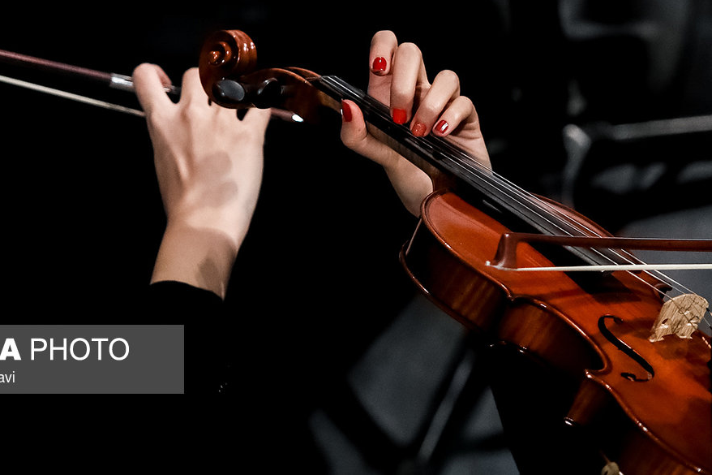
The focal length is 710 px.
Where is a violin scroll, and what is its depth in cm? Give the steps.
Position in the image: (257, 84)
Edges: (200, 55), (336, 112)
Size in pixels = √((336 − 200)² + (112 − 55)²) = 147 px
Real size ≈ 10.8 cm
Depth = focal length × real size ÷ size in pixels = 710 × 10.8 ÷ 147 = 52.2 cm
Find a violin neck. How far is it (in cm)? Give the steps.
Position in the image: (460, 169)
Edges: (311, 81), (615, 259)
Size in pixels = √((615 − 311)² + (259 − 81)²) = 352 px
Real size ≈ 23.8 cm
Depth = focal length × real size ÷ size in pixels = 710 × 23.8 ÷ 352 = 48.0 cm
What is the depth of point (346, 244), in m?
0.703
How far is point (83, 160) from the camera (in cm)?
60.2
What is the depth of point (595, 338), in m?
0.377
